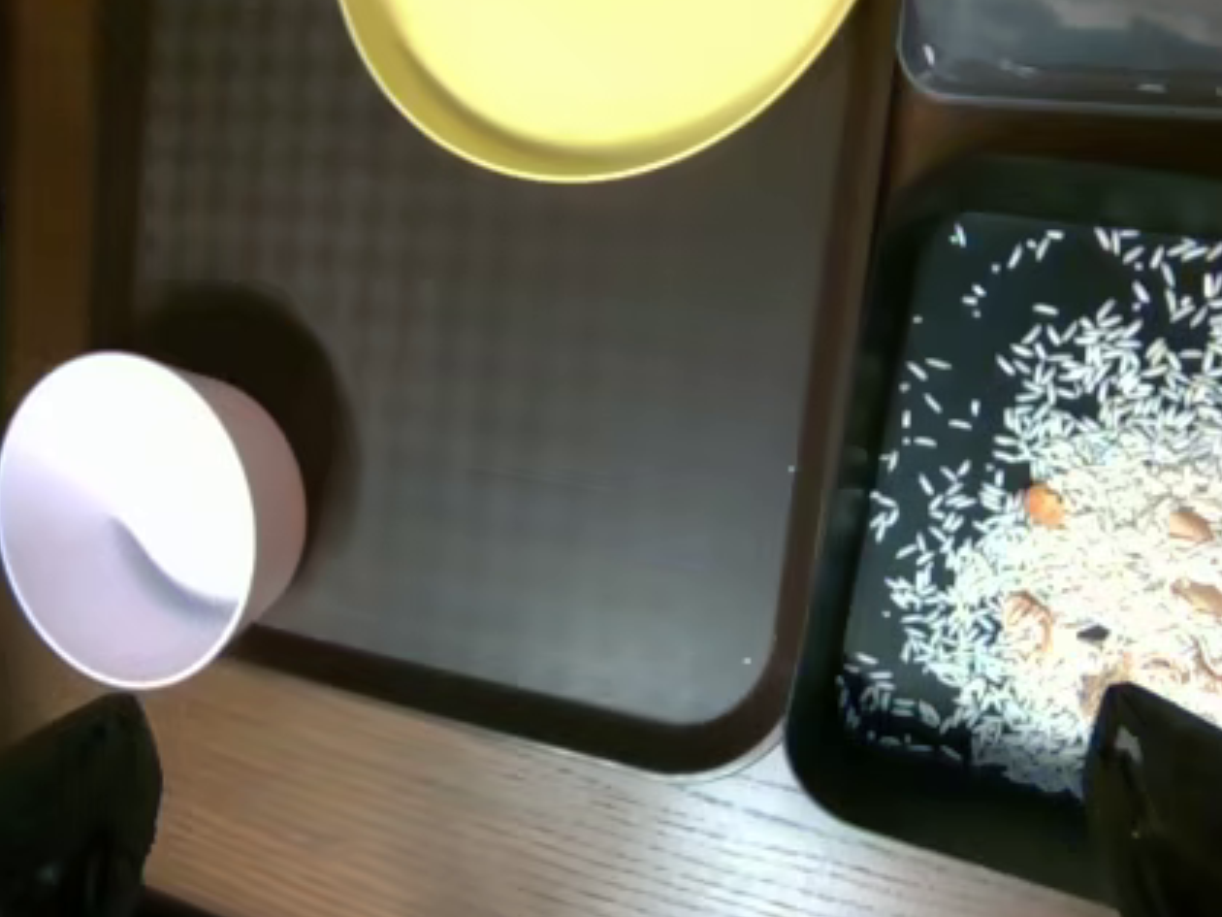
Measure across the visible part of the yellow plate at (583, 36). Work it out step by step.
Physical size ≈ 15.4 cm
Edge pixels: (359, 45), (824, 45)
Apparent size = 824 - 359 = 465 px
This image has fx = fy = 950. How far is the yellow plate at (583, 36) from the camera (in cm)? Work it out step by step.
Depth = focal length · physical size / apparent size = 950 · 15.4 / 465 = 31.5 cm
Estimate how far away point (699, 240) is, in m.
0.302
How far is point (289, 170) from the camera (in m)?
0.352
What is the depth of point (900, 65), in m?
0.276
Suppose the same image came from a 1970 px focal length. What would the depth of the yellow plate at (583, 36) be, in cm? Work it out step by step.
Depth = focal length · physical size / apparent size = 1970 · 15.4 / 465 = 65.2 cm
